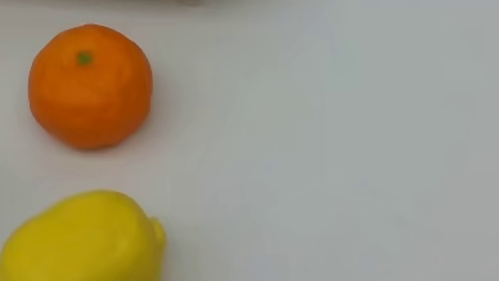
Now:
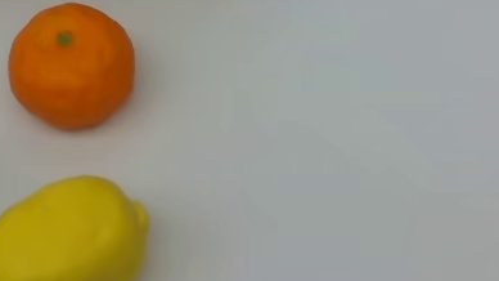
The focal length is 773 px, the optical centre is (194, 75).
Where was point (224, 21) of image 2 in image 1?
[241, 46]
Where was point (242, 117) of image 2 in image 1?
[259, 140]
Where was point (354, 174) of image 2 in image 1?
[371, 197]
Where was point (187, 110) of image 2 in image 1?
[203, 131]
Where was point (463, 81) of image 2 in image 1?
[480, 108]
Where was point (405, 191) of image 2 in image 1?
[424, 214]
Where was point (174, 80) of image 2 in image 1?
[191, 103]
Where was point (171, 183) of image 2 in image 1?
[188, 203]
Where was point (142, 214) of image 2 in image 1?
[159, 230]
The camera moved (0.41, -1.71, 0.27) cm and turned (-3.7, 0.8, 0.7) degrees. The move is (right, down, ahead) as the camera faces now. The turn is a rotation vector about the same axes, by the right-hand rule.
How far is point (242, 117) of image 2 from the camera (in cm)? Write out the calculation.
Match in image 1: (259, 140)
Lens distortion: small
Corrected for the turn = (259, 140) rotated by (3.7, -0.8, -0.7) degrees = (248, 89)
Shift in y = 89 - 117 = -28 px
Pixels from centre = 89 - 75 = 14 px
Depth = (focal length * move down - pixels from centre * move ahead) / shift = (773 * (-1.71) - 14 * 0.27) / (-28) = (-1321.83 - 3.78) / (-28) = -1325.61 / (-28) = 47.3 cm
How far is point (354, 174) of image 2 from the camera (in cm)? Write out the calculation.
Match in image 1: (371, 197)
Lens distortion: small
Corrected for the turn = (371, 197) rotated by (3.7, -0.8, -0.7) degrees = (359, 144)
Shift in y = 144 - 174 = -30 px
Pixels from centre = 144 - 75 = 69 px
Depth = (focal length * move down - pixels from centre * move ahead) / shift = (773 * (-1.71) - 69 * 0.27) / (-30) = (-1321.83 - 18.63) / (-30) = -1340.46 / (-30) = 44.7 cm
